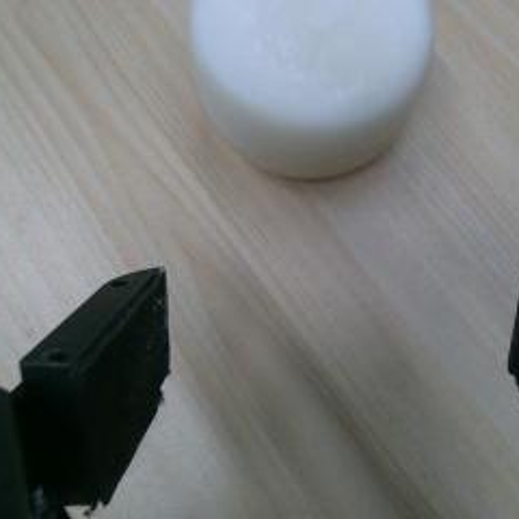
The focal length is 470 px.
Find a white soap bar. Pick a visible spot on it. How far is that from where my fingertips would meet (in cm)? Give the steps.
Where the fingertips would meet: at (330, 286), depth ≈ 11.2 cm
White soap bar: at (312, 65), depth ≈ 11.3 cm
Ahead = object depth − fingertip depth = 11.3 − 11.2 = 0.1 cm
Right of the fingertips ≈ -0.4 cm
Down from the fingertips ≈ -5.3 cm
Distance = √(ahead² + right² + down²) = √(0.1² + (-0.4)² + (-5.3)²) = 5.3 cm
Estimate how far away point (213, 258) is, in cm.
14.2
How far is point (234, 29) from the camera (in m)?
0.115
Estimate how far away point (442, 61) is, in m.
0.155
